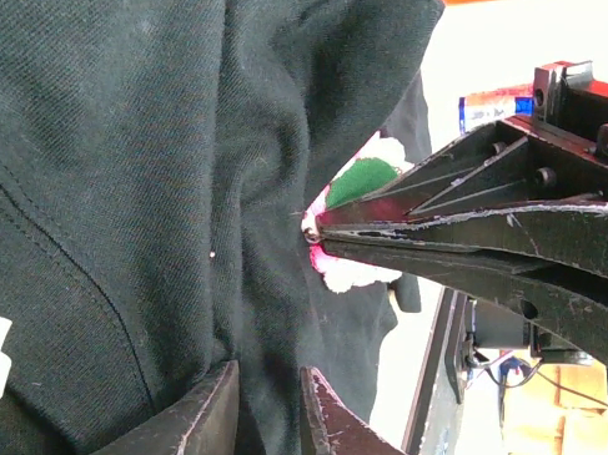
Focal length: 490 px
Question: Rotating the image by a half turn, which half holds the garment @ (71, 177), right or left?
Answer: right

Question: If the garment @ (71, 177) were slid straight up to the top edge of the photo, would it still be in the left half?
Answer: yes

